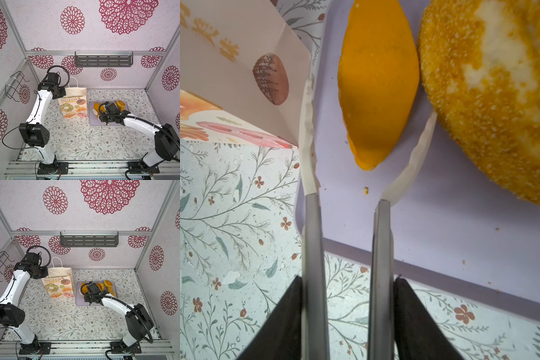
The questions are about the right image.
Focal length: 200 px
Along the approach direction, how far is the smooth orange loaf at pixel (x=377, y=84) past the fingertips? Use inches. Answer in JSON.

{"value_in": 4.4}

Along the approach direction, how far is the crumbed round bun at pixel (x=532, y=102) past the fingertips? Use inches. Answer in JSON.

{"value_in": 2.0}

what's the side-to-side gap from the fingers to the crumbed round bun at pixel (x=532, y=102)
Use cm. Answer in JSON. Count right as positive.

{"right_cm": 10.0}

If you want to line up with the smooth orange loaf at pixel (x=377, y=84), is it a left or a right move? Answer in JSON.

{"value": "right"}

